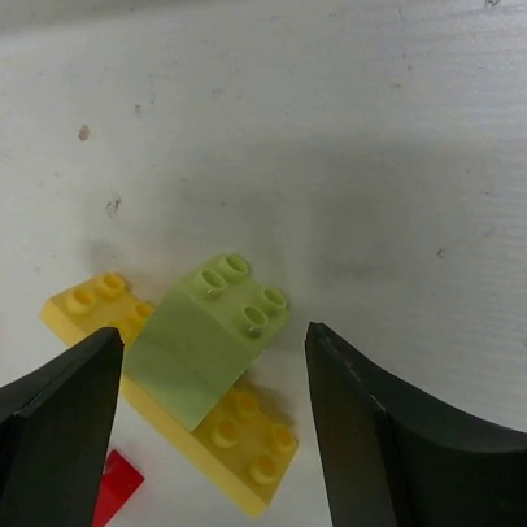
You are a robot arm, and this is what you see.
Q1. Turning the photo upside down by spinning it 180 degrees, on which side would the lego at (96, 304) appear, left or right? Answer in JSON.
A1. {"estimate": "right"}

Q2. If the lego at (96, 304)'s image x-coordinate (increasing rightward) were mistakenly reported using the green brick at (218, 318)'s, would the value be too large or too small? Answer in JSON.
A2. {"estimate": "too large"}

